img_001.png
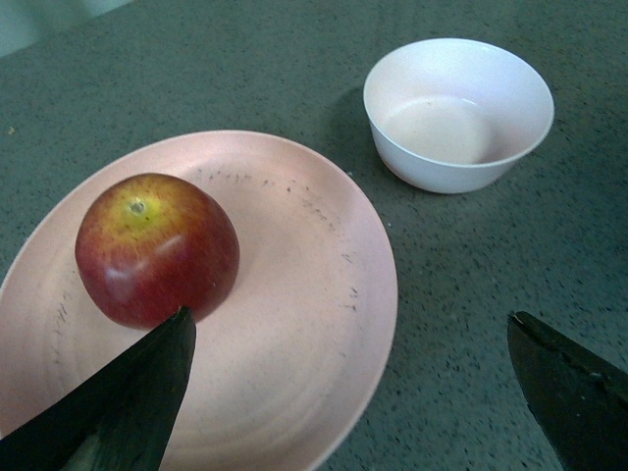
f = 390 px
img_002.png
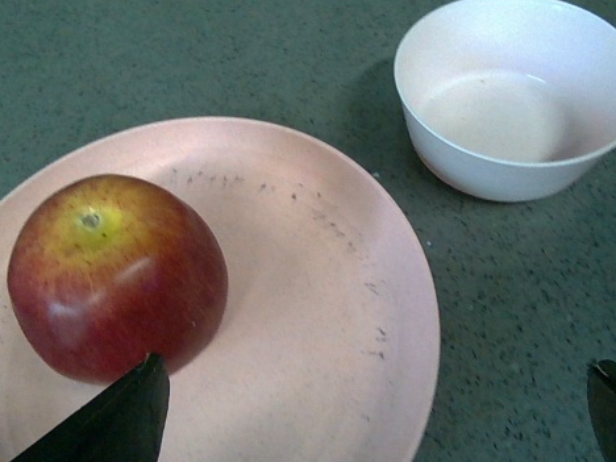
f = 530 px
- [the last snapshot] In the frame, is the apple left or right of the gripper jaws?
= left
